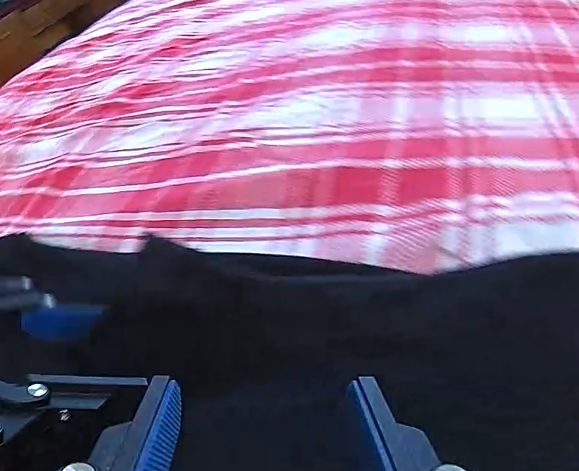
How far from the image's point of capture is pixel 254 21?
60.4 cm

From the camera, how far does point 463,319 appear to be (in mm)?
155

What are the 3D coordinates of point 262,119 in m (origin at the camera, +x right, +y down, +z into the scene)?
(-0.021, -0.095, 0.367)

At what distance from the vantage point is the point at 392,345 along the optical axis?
0.520 ft

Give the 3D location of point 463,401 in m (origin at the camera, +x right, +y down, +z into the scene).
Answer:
(0.058, 0.053, 0.135)

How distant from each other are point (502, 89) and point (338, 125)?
0.445ft

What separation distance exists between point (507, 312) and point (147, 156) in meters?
0.322

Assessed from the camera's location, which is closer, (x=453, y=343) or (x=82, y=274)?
(x=453, y=343)

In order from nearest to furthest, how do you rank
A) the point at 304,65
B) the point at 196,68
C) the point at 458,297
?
the point at 458,297 < the point at 304,65 < the point at 196,68

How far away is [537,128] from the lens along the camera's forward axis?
0.263 m

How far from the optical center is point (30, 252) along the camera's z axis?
0.290m

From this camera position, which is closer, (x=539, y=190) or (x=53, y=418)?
(x=53, y=418)

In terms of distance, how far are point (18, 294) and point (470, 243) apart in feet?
0.723

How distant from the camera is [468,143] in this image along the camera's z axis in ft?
0.876

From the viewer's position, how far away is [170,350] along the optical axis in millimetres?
185

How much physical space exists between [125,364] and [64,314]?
0.131 feet

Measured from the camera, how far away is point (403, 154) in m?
0.275

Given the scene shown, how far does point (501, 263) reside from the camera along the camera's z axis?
0.550ft

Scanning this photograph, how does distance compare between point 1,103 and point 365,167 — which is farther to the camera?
point 1,103

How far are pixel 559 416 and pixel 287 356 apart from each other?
0.102 metres

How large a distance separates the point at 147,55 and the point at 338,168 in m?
0.488

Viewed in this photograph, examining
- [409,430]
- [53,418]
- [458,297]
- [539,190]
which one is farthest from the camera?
[539,190]

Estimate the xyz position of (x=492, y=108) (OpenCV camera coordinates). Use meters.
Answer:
(0.147, -0.093, 0.297)
